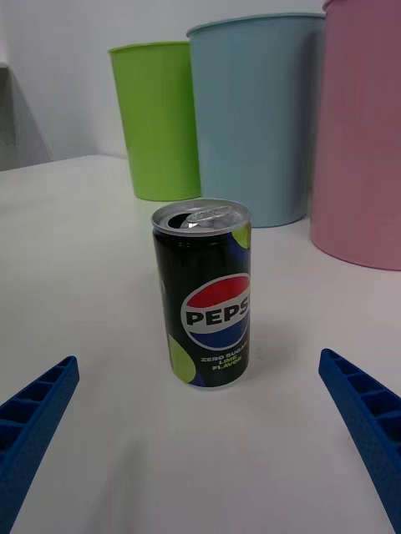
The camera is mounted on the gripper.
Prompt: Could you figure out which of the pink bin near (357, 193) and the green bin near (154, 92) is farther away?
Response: The green bin

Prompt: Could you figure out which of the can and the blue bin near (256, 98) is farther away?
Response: The blue bin

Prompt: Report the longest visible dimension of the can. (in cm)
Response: About 11.1 centimeters

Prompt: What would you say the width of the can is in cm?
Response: About 4.7 centimeters

